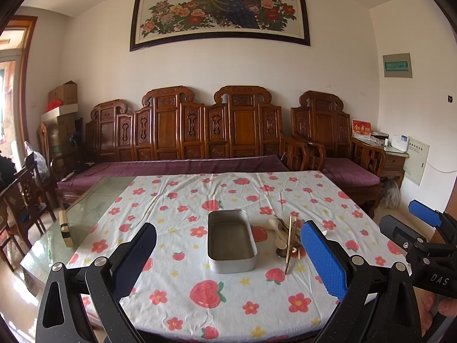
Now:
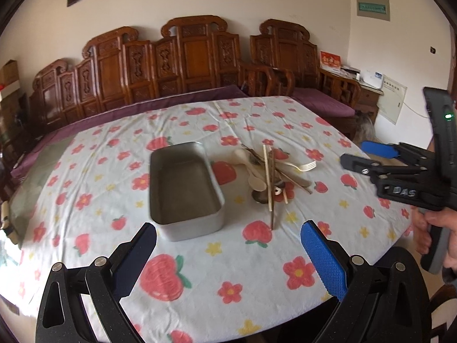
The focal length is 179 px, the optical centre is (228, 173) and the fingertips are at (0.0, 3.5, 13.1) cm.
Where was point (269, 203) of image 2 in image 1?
[287, 257]
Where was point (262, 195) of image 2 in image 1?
[283, 252]
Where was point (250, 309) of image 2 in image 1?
[261, 319]
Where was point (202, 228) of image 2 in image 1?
[239, 267]
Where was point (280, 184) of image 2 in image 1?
[296, 245]
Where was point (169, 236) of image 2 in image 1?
[216, 269]
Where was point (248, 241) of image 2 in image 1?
[268, 280]
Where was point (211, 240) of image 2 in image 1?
[244, 275]
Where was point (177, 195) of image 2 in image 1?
[224, 245]
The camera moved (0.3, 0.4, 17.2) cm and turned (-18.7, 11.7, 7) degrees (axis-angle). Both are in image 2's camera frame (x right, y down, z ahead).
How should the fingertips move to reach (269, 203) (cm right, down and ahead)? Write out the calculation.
Same point in image 1: (287, 257)
Lens distortion: too large to triangulate
Depth by eye ≈ 32.1 cm
Right of the camera ≈ 7.6 cm
Down from the camera ≈ 5.6 cm
From the fingertips = (right, down, depth) - fingertips = (7.6, 5.6, 32.1) - (0.0, 3.5, 13.1) = (7.6, 2.1, 19.0) cm
Between the fingers? no
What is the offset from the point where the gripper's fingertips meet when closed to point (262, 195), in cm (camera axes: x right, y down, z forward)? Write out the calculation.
Same point in image 1: (283, 252)
Lens distortion: too large to triangulate
Depth by eye ≈ 33.4 cm
Right of the camera ≈ 6.5 cm
Down from the camera ≈ 4.2 cm
From the fingertips = (right, down, depth) - fingertips = (6.5, 4.2, 33.4) - (0.0, 3.5, 13.1) = (6.5, 0.7, 20.3) cm
Between the fingers? no
